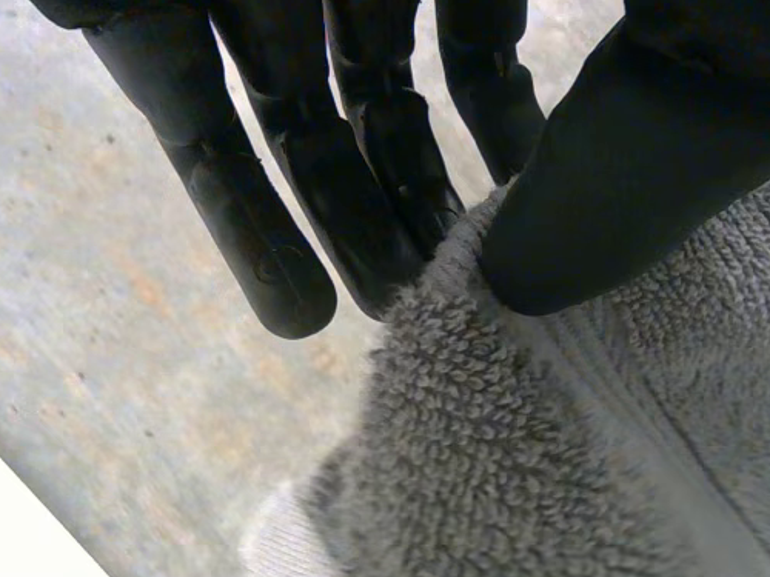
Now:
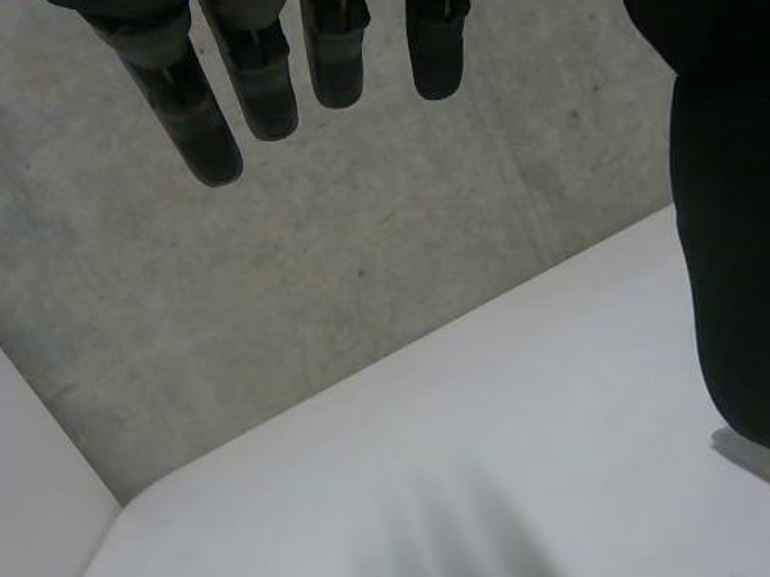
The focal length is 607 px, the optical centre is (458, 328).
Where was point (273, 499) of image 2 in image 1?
out of view
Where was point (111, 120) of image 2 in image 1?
[282, 461]
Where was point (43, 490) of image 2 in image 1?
out of view
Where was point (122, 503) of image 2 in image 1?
out of view
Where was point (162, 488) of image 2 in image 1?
out of view
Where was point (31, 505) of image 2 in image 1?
out of view
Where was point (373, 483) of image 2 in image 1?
out of view
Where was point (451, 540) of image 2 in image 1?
out of view
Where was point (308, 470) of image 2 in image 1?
out of view
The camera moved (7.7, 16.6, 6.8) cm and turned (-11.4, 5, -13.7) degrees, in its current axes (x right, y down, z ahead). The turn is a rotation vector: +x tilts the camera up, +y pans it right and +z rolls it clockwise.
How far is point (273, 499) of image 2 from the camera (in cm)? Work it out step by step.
In image 1: out of view, so can't triangulate
Estimated depth ~ 50.7 cm
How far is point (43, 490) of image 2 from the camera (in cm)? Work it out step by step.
In image 1: out of view, so can't triangulate
Estimated depth ~ 55.4 cm
